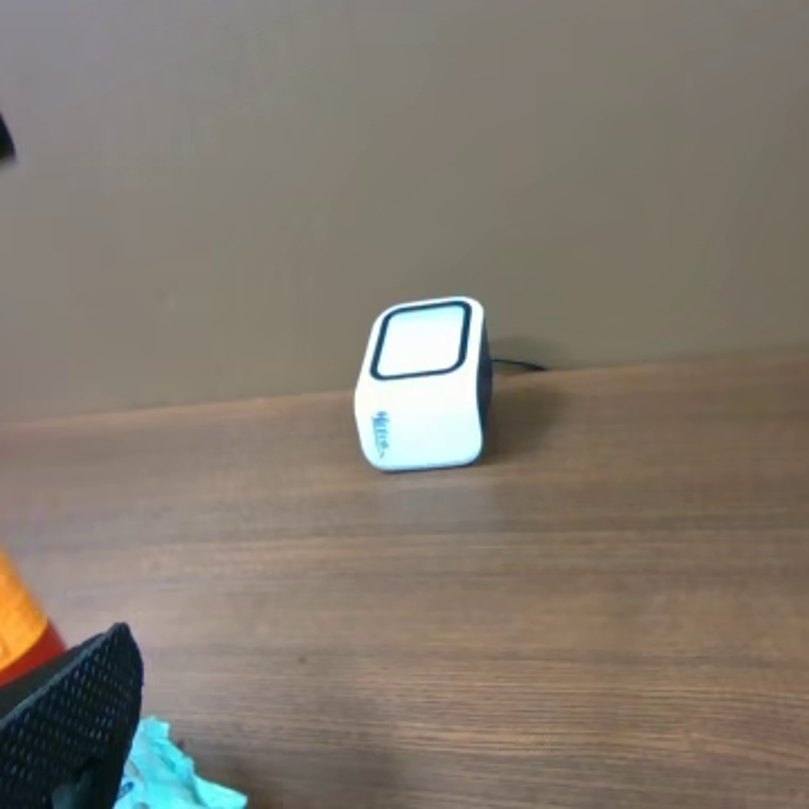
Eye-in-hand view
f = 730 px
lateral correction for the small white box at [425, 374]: left
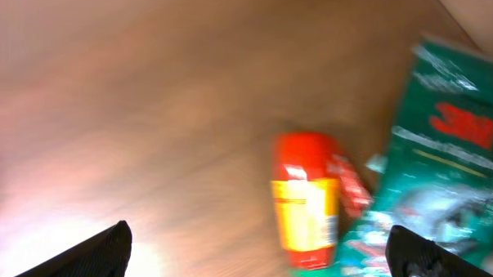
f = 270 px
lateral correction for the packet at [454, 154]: right
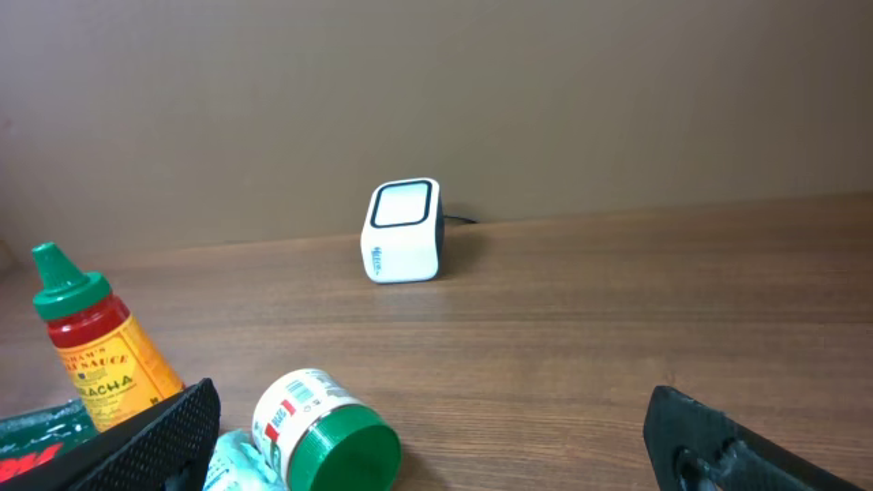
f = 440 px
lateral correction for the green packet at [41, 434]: left
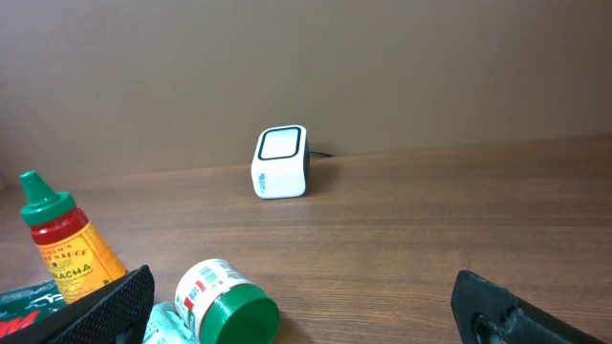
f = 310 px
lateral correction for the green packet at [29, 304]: left
